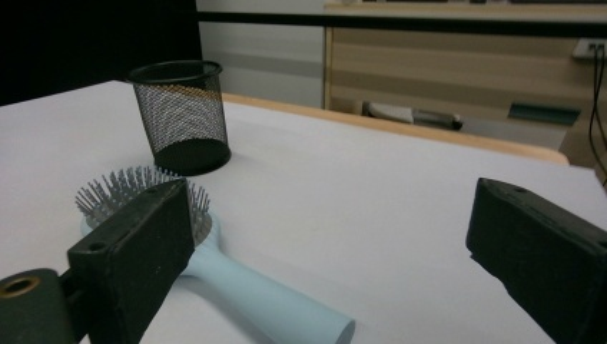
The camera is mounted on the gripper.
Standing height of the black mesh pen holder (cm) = 9.8
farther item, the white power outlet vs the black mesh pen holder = white power outlet
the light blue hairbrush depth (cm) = 16.2
